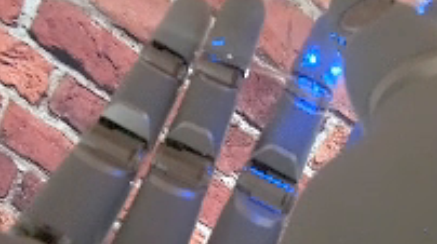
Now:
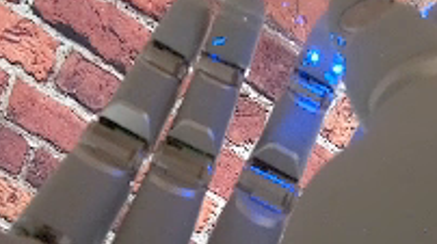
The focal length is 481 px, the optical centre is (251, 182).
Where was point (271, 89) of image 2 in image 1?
[260, 119]
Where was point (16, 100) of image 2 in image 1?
[7, 122]
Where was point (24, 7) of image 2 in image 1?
[21, 31]
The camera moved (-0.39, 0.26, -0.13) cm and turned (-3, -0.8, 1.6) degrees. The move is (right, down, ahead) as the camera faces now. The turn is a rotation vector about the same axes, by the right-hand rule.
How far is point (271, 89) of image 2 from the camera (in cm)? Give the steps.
In image 1: (260, 119)
Lens distortion: small, but non-square pixels can throw off triangulation
Estimated depth ≈ 53.5 cm
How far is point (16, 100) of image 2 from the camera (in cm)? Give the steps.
In image 1: (7, 122)
Lens distortion: small, but non-square pixels can throw off triangulation
Estimated depth ≈ 58.5 cm
